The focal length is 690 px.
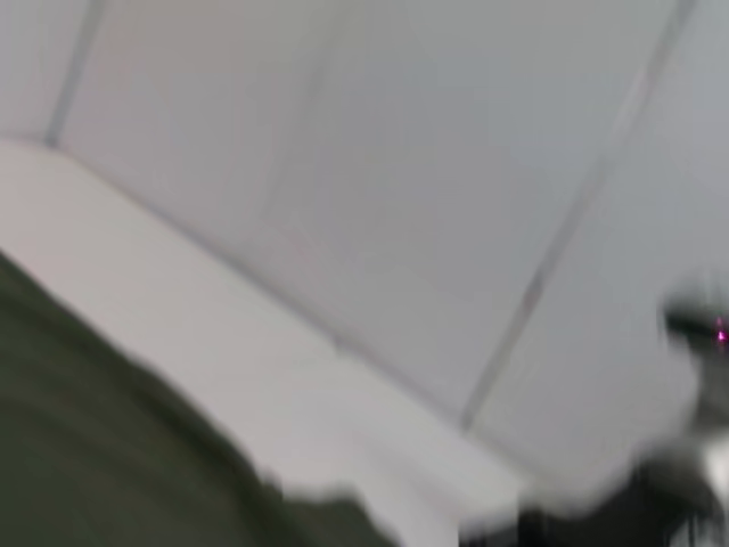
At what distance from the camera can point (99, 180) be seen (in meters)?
1.092

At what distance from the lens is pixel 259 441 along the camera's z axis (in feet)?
1.948

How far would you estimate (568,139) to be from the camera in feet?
2.706

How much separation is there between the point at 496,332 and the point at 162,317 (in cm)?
40.1

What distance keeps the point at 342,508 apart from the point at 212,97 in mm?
684

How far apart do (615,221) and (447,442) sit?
0.321 m

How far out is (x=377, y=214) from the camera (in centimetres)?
92.7

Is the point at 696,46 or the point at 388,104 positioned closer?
the point at 696,46

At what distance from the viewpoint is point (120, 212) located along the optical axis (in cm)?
99.5

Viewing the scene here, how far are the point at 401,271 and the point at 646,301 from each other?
0.298 meters

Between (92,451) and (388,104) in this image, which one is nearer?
(92,451)

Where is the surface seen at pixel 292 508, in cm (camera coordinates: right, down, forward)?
(-4.7, 16.6, 50.2)

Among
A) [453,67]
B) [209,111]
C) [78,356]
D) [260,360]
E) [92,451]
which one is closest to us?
[92,451]

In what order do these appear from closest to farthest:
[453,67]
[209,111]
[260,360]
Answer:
[260,360] → [453,67] → [209,111]

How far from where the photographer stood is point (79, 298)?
680 millimetres

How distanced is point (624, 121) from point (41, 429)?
26.57 inches

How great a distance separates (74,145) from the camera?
1.126 metres

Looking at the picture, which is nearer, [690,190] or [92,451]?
[92,451]

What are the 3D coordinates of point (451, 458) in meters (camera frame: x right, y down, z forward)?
(0.103, 0.197, 0.759)

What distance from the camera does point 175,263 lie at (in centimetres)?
90.9

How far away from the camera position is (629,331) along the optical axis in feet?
2.635

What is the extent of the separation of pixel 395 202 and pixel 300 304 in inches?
7.95

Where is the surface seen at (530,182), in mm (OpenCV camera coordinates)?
(210, -115, 844)
